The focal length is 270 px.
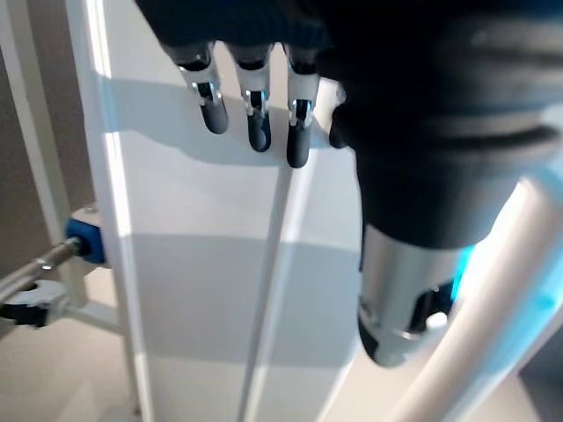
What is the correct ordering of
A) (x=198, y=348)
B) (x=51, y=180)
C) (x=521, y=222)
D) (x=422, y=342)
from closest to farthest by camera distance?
(x=422, y=342), (x=521, y=222), (x=198, y=348), (x=51, y=180)

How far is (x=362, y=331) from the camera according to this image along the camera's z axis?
0.081 m

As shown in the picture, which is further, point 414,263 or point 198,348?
point 198,348

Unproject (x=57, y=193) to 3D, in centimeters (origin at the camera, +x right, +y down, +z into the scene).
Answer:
(-33.2, -4.6, 40.0)

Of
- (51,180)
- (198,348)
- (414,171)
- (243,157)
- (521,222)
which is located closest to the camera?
(414,171)

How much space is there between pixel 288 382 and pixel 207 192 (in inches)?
6.24

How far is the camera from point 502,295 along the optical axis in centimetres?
12.8

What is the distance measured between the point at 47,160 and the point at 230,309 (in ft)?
1.199

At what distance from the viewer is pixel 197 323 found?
215 millimetres

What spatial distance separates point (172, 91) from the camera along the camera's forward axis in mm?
156

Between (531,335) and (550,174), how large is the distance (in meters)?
0.078

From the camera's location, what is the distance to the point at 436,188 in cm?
5.0

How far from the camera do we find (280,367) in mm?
211

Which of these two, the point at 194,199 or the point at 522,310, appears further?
the point at 194,199

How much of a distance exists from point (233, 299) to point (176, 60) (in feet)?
0.476

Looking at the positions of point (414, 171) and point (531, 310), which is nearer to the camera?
point (414, 171)

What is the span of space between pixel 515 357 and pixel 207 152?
7.85 inches

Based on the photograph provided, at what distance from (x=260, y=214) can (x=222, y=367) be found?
0.142m

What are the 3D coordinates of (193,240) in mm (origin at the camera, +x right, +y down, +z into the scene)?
(-65, 10, 191)

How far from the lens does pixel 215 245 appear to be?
0.191m

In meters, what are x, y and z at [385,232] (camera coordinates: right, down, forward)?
(0.021, 0.001, 0.060)

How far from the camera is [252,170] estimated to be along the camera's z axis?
0.163 meters

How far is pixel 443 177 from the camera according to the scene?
0.048 meters
